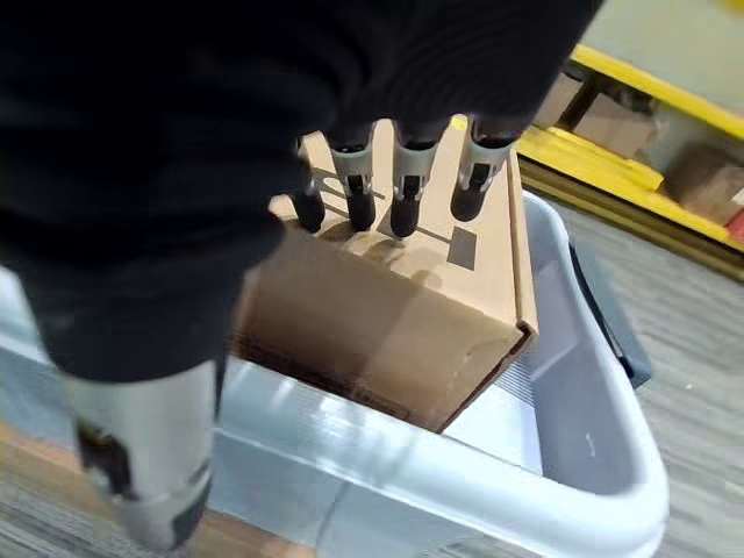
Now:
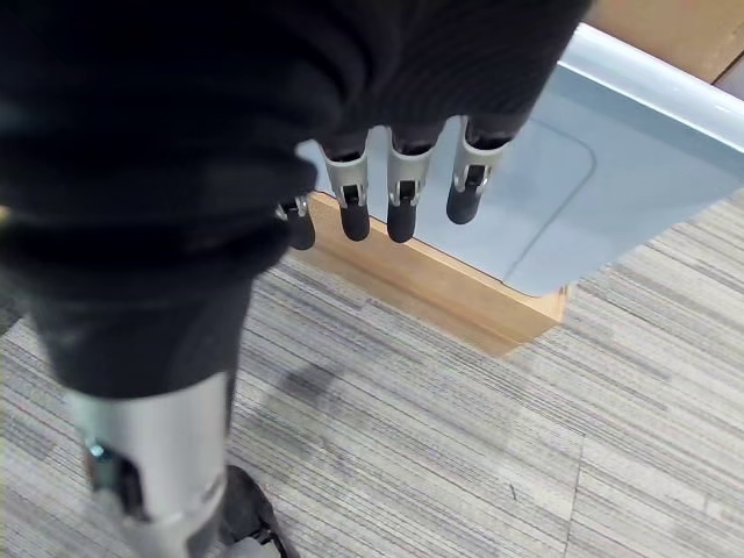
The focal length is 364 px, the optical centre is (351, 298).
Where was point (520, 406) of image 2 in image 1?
out of view
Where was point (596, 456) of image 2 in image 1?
out of view
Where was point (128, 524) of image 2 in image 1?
on the gripper
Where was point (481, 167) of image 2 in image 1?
on the gripper
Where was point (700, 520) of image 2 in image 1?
out of view
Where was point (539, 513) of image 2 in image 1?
out of view
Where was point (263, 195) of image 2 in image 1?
on the gripper
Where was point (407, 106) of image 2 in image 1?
on the gripper
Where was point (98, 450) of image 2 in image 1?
on the gripper
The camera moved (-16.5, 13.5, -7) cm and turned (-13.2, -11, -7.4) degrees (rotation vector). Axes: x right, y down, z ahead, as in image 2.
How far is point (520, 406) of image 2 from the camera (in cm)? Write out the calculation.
Same point in image 1: out of view, so can't triangulate
Depth by eye: about 63.4 cm
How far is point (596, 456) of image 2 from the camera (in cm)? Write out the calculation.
Same point in image 1: out of view, so can't triangulate
Depth by eye: about 61.7 cm
